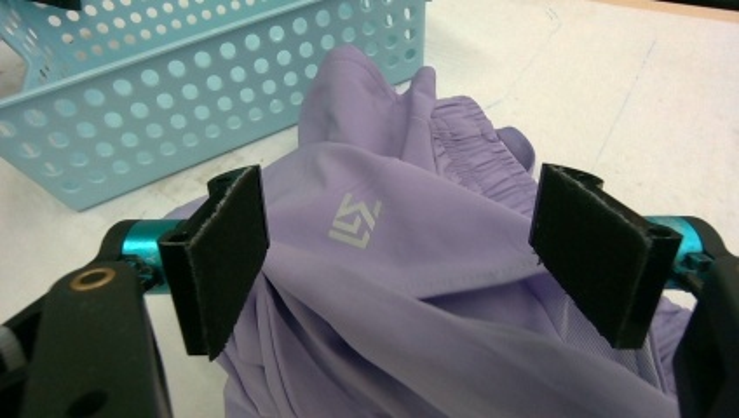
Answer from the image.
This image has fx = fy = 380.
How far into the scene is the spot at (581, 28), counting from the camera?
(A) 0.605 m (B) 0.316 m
(B)
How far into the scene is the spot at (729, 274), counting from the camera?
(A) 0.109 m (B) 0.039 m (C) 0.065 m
(C)
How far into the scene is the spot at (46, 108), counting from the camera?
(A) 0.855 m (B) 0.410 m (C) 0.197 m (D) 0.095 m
(C)
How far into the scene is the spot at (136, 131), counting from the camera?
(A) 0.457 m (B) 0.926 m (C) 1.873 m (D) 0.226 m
(D)
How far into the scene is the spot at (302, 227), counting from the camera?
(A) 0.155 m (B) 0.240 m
(A)
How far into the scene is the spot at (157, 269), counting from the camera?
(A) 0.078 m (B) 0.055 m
(A)
